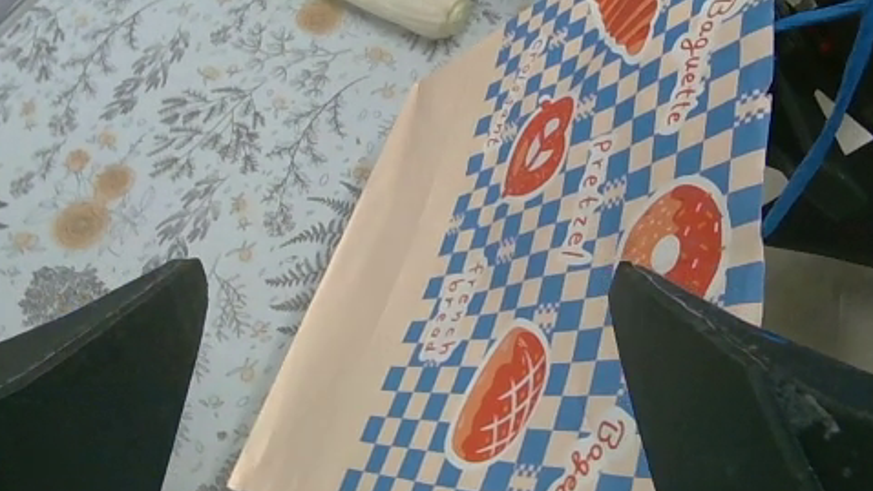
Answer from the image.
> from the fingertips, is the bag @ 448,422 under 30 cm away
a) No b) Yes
b) Yes
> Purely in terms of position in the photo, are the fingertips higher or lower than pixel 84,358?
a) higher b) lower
a) higher
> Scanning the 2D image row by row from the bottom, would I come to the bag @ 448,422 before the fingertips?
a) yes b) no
a) yes
